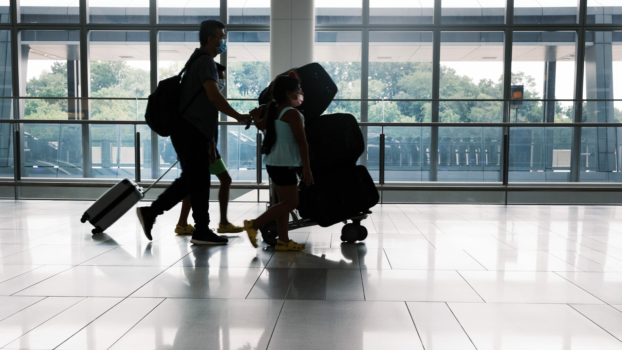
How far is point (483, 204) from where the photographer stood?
243 inches

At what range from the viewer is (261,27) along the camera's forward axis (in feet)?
30.0

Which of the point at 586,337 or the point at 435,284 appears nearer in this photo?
the point at 586,337

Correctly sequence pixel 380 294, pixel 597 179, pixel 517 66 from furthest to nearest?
pixel 517 66 → pixel 597 179 → pixel 380 294

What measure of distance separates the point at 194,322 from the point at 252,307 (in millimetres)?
285

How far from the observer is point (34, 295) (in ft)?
7.42

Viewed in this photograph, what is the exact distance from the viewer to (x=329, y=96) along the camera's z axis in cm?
349

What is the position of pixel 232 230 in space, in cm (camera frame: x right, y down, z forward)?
(-65, 46, 393)

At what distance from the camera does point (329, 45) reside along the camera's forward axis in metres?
9.21

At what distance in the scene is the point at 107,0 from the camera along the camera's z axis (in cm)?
938

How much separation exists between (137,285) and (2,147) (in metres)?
5.32

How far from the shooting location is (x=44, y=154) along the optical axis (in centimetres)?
645

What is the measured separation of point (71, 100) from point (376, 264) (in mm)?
7506

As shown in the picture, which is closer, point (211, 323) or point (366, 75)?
point (211, 323)

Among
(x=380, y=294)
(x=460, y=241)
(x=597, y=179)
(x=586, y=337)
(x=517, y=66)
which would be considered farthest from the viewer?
(x=517, y=66)

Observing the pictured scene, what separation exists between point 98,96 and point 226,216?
658cm

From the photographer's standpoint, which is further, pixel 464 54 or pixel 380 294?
pixel 464 54

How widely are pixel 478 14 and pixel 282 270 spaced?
8.06 m

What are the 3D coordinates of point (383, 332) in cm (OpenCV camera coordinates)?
(28, 60, 182)

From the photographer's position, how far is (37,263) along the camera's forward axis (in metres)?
2.91

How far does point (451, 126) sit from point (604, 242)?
2794 mm

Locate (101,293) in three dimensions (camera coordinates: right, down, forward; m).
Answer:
(-1.02, 0.57, 2.30)

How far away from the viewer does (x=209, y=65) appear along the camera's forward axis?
329cm
